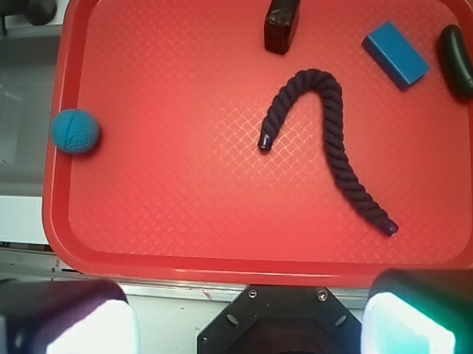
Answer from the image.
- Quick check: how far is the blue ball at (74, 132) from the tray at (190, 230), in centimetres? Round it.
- Roughly 13 centimetres
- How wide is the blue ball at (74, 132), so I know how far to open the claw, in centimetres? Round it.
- Roughly 4 centimetres
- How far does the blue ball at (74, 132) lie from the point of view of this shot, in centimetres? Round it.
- Roughly 27 centimetres
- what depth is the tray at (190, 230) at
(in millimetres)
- Roughly 286 millimetres
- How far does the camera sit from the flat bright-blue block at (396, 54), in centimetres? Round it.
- Roughly 28 centimetres
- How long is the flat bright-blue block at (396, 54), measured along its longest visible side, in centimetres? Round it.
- Roughly 6 centimetres
